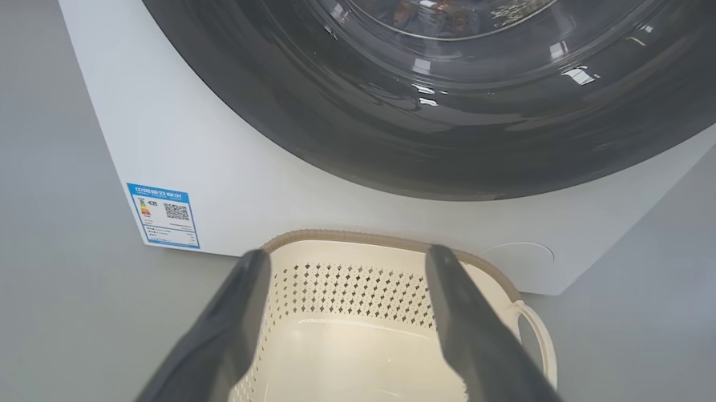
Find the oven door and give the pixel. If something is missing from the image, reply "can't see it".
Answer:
can't see it
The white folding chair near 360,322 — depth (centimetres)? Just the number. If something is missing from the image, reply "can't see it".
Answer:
can't see it
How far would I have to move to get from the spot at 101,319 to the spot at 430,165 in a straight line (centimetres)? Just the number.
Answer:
39.4
